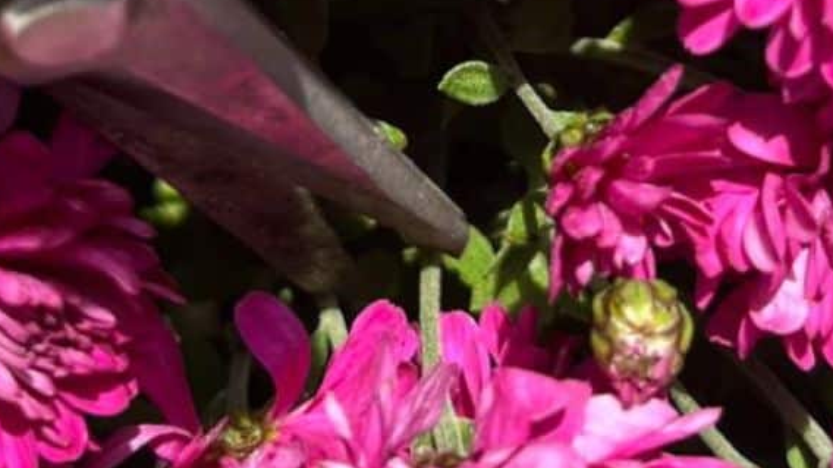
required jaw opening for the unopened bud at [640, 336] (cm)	0.9
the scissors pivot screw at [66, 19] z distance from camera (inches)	7.1
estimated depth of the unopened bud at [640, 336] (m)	0.214
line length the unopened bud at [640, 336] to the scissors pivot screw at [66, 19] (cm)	6.4
